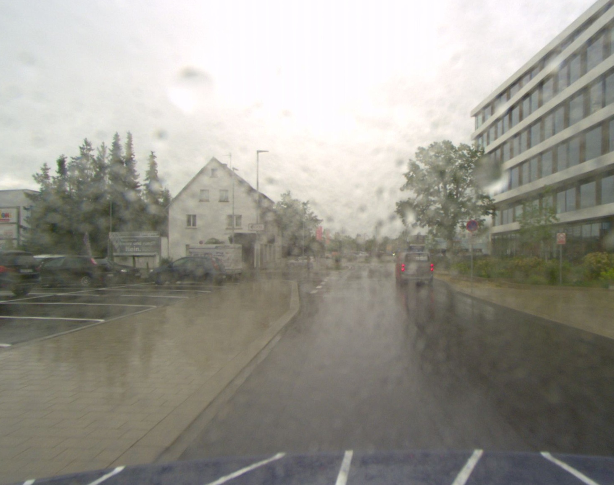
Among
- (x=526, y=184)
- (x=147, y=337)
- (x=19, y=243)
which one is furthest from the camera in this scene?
(x=19, y=243)

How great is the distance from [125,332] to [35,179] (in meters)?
50.7

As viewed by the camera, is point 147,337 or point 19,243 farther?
point 19,243

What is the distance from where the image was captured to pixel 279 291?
1863 cm

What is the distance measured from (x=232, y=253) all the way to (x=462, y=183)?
31950 millimetres

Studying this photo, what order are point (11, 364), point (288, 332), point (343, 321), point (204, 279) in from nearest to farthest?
1. point (11, 364)
2. point (288, 332)
3. point (343, 321)
4. point (204, 279)

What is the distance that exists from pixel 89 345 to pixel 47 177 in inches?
2030

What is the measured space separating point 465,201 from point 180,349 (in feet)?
140

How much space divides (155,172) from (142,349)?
41438 millimetres

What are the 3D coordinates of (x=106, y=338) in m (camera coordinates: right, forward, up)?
(-3.92, 8.06, -1.93)

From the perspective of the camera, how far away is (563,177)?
1486 inches

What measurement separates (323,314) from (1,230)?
6348 cm

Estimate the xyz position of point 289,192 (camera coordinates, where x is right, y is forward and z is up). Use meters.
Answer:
(-2.34, 62.86, 7.97)

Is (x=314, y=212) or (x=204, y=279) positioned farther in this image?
(x=314, y=212)

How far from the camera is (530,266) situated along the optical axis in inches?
784

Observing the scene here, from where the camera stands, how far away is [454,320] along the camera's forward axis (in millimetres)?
9240

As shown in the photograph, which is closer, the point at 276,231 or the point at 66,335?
the point at 66,335

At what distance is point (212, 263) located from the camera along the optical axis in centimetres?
1981

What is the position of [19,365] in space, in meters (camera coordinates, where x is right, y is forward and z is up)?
(-4.28, 6.26, -1.87)

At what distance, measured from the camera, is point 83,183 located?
46492 mm

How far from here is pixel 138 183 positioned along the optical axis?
46333 mm

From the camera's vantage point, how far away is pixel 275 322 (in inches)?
396

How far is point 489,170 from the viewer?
36.2 meters
